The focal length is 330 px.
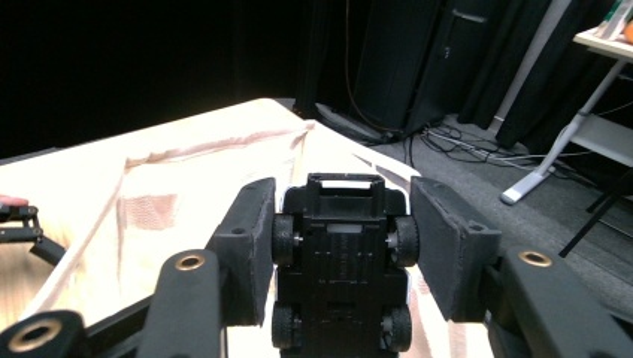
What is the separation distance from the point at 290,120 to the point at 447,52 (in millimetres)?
1091

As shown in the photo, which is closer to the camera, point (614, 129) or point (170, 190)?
point (170, 190)

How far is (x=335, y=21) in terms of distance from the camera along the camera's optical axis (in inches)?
54.64

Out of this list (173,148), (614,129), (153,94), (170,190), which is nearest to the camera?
(173,148)

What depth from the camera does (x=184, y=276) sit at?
0.062 m

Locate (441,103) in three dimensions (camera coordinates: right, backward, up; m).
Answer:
(0.660, -1.708, 0.396)

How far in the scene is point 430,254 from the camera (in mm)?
85

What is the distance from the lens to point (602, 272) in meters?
1.183

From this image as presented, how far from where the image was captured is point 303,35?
1382 mm

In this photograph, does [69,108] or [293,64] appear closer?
[69,108]

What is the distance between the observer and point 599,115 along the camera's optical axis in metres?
1.408

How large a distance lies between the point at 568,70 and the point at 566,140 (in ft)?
1.126

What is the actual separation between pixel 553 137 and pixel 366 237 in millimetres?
1951

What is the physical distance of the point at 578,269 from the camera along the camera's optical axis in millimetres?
1184

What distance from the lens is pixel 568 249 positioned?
1.202 m

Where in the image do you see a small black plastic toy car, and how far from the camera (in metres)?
(342, 261), 0.093 metres

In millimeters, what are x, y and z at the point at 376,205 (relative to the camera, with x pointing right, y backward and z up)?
(18, -95, -8)

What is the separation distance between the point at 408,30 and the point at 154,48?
940 mm
